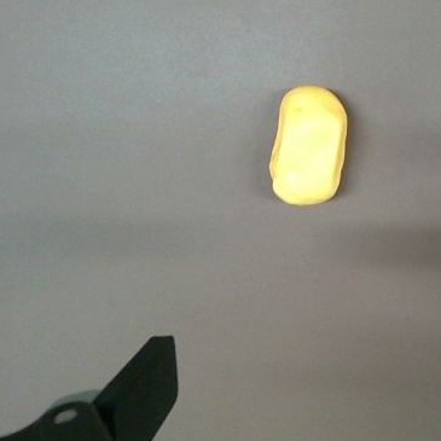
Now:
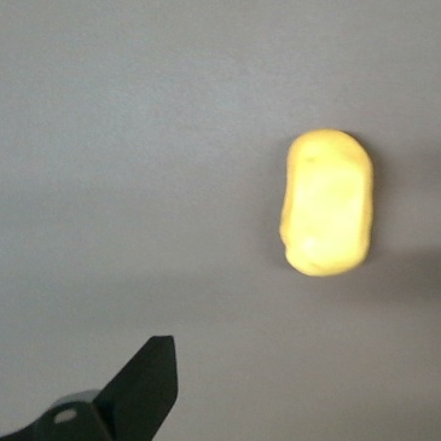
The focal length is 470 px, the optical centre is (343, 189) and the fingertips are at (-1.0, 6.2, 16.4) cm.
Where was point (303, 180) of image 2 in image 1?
[291, 126]
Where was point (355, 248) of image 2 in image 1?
[329, 183]
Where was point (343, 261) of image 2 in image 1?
[319, 193]
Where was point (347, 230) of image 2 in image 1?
[323, 168]
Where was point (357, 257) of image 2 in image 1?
[330, 191]
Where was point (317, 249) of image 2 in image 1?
[297, 182]
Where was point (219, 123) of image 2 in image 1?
[224, 73]
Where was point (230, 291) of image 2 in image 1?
[224, 215]
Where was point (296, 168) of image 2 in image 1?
[286, 115]
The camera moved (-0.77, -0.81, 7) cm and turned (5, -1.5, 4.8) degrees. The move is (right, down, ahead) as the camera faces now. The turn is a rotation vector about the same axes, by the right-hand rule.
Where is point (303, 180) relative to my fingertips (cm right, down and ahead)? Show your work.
Same point in image 1: (291, 126)
Lens distortion: small
Without the rotation = (291, 126) rotated by (-5, 1.5, -4.8) degrees = (300, 171)
Parallax in y = 171 - 180 = -9 px, too small to triangulate
Depth by eye ≈ 27.6 cm
Right of the camera = (x - centre x) × depth / focal length = (303 - 343) × 27.6 / 470 = -2.3 cm
Down from the camera = (y - centre y) × depth / focal length = (180 - 189) × 27.6 / 470 = -0.5 cm
From the fingertips = (right, down, depth) - fingertips = (-2.3, -0.5, 27.6) - (-1.0, 6.2, 16.4) = (-1.3, -6.7, 11.2) cm
Between the fingers? no
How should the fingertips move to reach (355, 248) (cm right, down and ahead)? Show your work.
Same point in image 1: (329, 183)
Lens distortion: small
Without the rotation = (329, 183) rotated by (-5, 1.5, -4.8) degrees = (343, 225)
Parallax in y = 225 - 248 = -23 px
Pixels from centre = 225 - 189 = 36 px
Depth = (focal length × move down - pixels from centre × move ahead) / parallax = (470 × (-0.81) - 36 × 7) / (-23) = (-380.7 - 252) / (-23) = -632.7 / (-23) = 27.5 cm
Right of the camera = (x - centre x) × depth / focal length = (355 - 343) × 27.5 / 470 = 0.7 cm
Down from the camera = (y - centre y) × depth / focal length = (248 - 189) × 27.5 / 470 = 3.5 cm
From the fingertips = (right, down, depth) - fingertips = (0.7, 3.5, 27.5) - (-1.0, 6.2, 16.4) = (1.7, -2.7, 11.1) cm
Between the fingers? no
